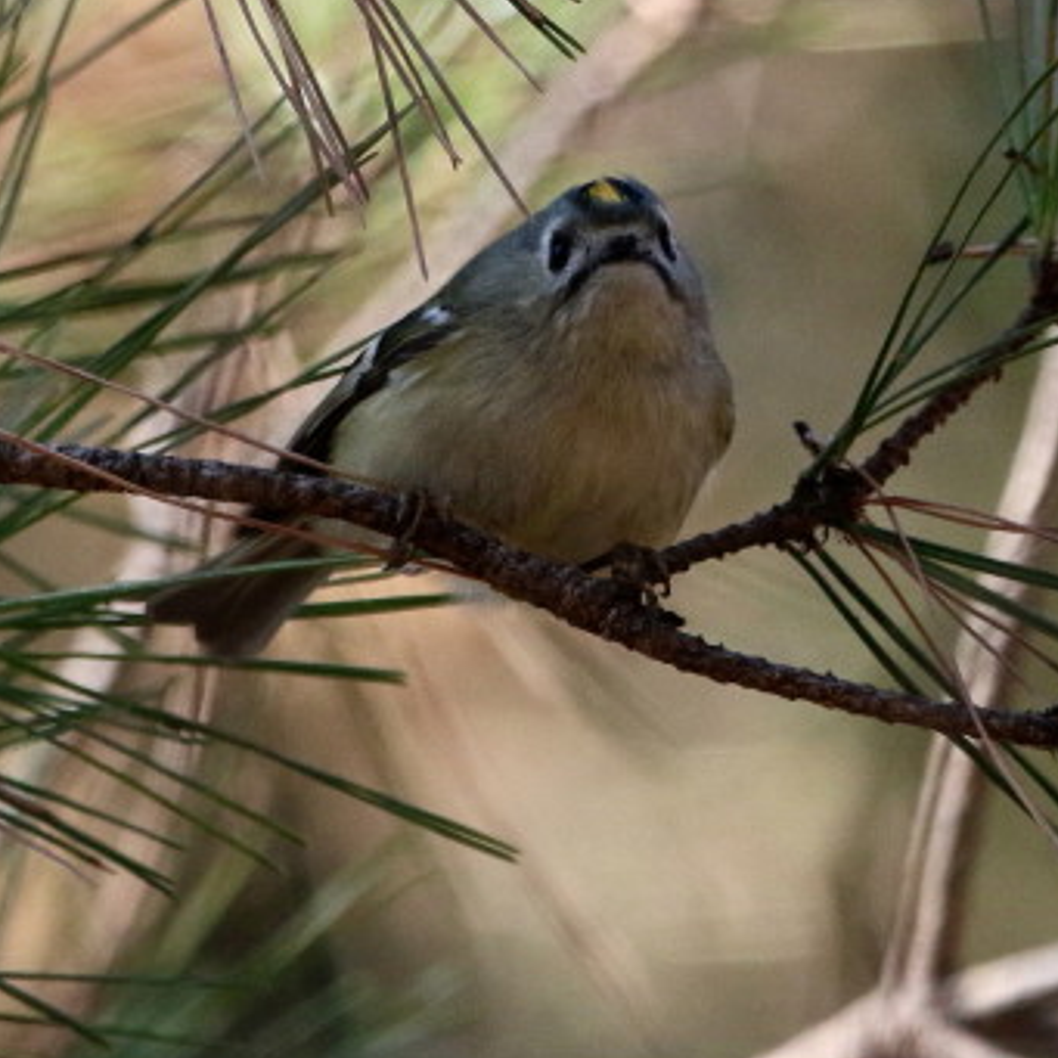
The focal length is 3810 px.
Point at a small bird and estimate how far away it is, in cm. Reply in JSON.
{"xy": [513, 407], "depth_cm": 44.9}
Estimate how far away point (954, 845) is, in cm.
45.0
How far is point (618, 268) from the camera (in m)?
0.454
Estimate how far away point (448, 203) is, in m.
0.485
